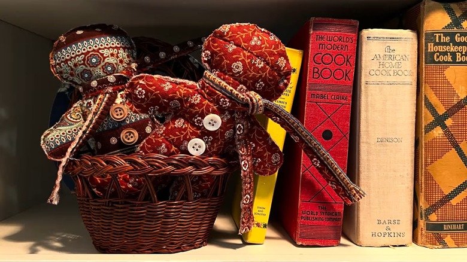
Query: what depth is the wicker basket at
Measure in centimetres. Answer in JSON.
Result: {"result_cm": 54.1}
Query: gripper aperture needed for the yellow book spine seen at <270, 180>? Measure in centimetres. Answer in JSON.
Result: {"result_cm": 1.9}
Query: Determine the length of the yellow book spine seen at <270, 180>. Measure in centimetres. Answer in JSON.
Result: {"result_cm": 18.9}
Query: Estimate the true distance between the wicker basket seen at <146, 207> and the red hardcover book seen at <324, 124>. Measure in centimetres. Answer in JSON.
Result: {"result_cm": 18.3}
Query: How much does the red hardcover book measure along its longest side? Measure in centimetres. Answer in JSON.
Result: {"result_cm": 21.4}
